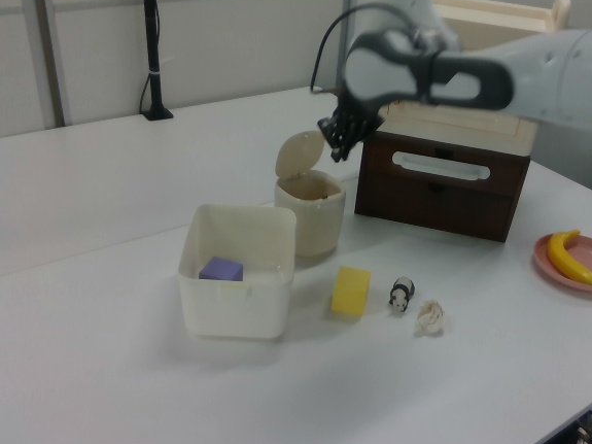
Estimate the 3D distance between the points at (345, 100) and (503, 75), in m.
0.36
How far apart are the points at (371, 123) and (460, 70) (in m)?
0.38
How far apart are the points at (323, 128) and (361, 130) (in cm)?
7.7
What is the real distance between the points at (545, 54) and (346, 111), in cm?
39.8
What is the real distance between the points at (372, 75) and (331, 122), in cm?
24.0
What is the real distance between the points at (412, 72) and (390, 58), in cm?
3.9
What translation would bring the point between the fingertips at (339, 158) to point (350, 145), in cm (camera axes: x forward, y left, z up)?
-2.5, -2.0, 1.9
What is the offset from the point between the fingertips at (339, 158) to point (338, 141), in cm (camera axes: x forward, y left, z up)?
-5.2, 0.3, 2.2
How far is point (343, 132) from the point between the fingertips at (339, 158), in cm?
8.0
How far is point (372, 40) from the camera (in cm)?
82.6
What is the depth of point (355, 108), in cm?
102.6
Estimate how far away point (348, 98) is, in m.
1.02
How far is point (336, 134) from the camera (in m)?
1.11
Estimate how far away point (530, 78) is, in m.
0.71
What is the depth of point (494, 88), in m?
0.72
